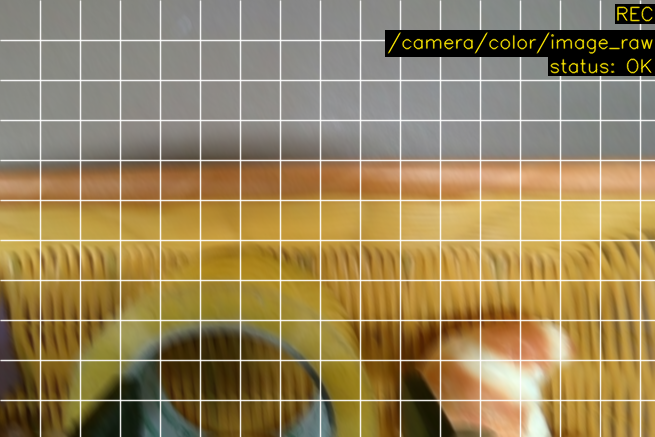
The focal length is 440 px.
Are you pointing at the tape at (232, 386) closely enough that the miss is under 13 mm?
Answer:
No
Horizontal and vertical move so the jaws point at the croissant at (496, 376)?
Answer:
Right 84 mm, up 1 mm
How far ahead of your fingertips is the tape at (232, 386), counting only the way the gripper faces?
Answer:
40 mm
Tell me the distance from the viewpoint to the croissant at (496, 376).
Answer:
164 mm
